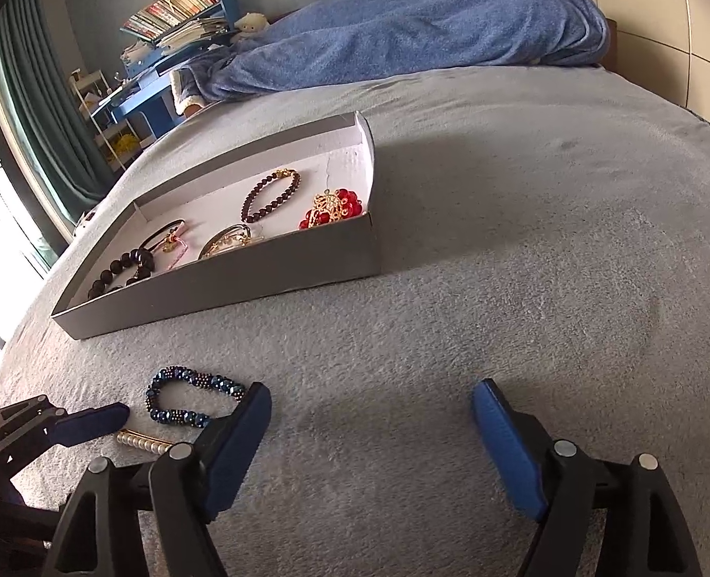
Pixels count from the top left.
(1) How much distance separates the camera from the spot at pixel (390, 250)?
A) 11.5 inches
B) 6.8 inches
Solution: B) 6.8 inches
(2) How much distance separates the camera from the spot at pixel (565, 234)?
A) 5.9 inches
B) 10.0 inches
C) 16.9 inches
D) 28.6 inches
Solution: A) 5.9 inches
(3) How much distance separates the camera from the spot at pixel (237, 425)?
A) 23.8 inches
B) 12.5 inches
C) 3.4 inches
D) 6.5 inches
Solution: C) 3.4 inches
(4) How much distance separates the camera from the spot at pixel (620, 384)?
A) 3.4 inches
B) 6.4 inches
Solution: A) 3.4 inches
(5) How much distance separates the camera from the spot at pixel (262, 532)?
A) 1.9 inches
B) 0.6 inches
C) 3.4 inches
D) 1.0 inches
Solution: C) 3.4 inches
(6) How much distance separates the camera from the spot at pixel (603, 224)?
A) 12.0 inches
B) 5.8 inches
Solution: B) 5.8 inches
